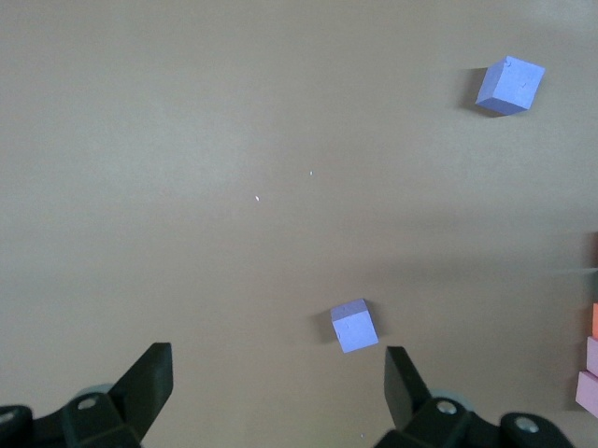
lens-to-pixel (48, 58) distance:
59 cm
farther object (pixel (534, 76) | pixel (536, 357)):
pixel (536, 357)
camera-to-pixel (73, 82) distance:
59 cm
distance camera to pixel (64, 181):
62 cm
